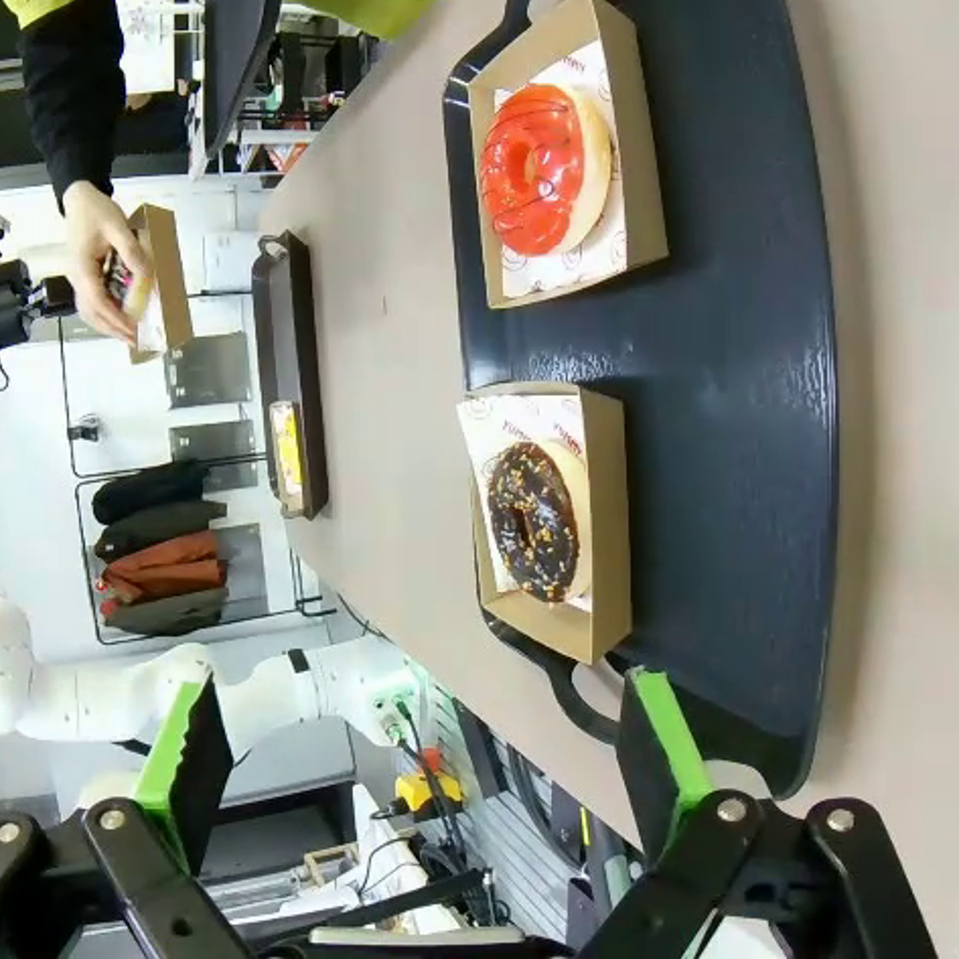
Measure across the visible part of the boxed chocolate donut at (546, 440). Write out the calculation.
True span ≈ 15.0 cm
Edge pixels: (540, 384), (551, 648)
Span in pixels = sqrt((551 - 540)^2 + (648 - 384)^2) = 264 px
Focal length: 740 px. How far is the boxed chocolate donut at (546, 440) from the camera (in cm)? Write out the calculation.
Depth = focal length * true span / span in pixels = 740 * 15.0 / 264 = 42.0 cm
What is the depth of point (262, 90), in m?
2.93
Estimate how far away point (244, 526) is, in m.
4.46
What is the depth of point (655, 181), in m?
0.31
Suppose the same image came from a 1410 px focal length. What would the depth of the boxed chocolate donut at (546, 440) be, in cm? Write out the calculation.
Depth = focal length * true span / span in pixels = 1410 * 15.0 / 264 = 80.1 cm
